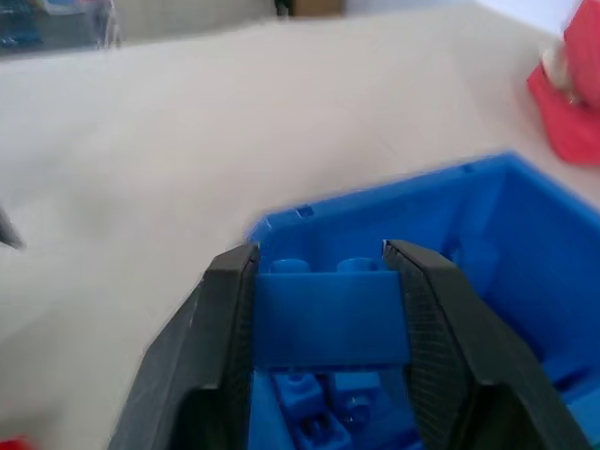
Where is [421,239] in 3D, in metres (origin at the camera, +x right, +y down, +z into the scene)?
(0.066, 0.008, 0.220)

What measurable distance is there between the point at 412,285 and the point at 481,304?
16 mm

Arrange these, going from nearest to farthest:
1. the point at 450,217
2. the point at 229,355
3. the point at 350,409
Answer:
the point at 229,355 < the point at 350,409 < the point at 450,217

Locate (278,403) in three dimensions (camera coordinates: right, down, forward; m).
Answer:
(-0.008, 0.067, 0.152)

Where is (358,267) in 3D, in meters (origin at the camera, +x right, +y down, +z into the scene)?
(0.014, 0.010, 0.100)

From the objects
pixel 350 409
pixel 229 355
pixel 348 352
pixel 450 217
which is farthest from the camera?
pixel 450 217

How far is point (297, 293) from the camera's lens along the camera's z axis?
89mm

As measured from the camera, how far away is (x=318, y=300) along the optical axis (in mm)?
89

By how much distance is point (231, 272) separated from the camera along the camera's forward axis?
3.07 inches

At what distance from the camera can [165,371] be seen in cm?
6.0

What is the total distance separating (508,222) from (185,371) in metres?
0.202

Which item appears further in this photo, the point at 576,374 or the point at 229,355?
the point at 576,374

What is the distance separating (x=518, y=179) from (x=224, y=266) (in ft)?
0.591

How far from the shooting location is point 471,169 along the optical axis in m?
0.211

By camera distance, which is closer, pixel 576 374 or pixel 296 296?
pixel 296 296

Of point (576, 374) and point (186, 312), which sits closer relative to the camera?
point (186, 312)

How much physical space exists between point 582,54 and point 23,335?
477 millimetres

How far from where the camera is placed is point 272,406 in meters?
0.139

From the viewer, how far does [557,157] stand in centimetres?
36.2

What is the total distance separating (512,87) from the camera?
0.468m

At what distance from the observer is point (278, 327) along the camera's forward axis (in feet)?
0.283

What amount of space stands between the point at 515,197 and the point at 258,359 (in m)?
0.178

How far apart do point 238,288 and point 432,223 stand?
0.165m
